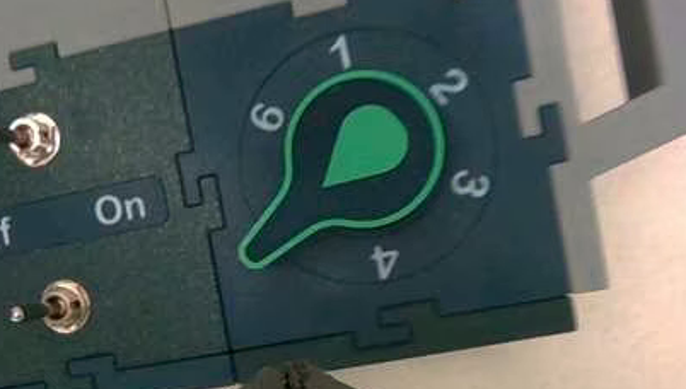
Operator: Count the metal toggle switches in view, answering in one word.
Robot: Two
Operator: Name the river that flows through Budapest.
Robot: The Danube
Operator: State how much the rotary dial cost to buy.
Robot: Can't tell from the photo.
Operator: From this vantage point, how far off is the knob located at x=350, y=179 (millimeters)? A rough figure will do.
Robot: Approximately 198 millimeters
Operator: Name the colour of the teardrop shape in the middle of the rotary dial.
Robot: Green
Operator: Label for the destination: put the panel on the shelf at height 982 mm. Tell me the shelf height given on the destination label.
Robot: The label gives a shelf height of 982 mm.
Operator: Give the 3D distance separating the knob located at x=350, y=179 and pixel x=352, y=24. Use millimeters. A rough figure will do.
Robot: Approximately 51 millimeters
